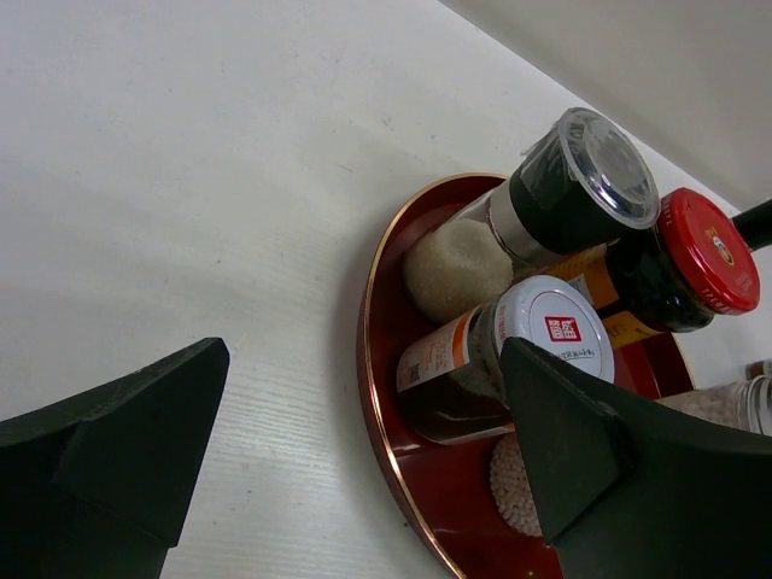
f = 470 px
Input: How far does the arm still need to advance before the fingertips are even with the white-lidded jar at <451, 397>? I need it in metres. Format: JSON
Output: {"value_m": 0.022}
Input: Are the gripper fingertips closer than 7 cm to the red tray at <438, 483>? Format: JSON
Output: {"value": false}
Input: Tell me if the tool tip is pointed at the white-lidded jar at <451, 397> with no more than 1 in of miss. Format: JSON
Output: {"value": false}
